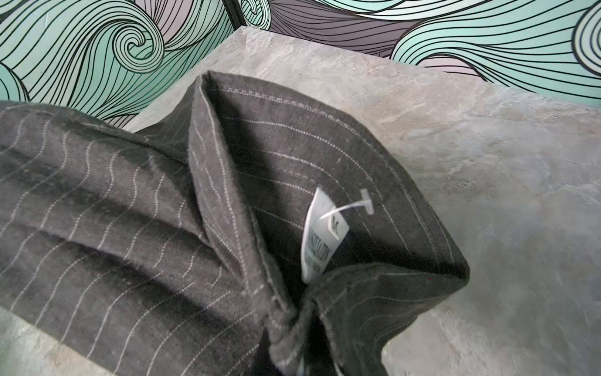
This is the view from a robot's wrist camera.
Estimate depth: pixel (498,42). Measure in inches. about 13.9 in
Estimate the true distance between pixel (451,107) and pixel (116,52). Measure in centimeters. about 66.1 cm
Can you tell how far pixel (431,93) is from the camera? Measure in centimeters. about 38.8 cm
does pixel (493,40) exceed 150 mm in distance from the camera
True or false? true
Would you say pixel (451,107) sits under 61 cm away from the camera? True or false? true
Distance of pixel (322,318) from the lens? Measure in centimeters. about 7.3 cm
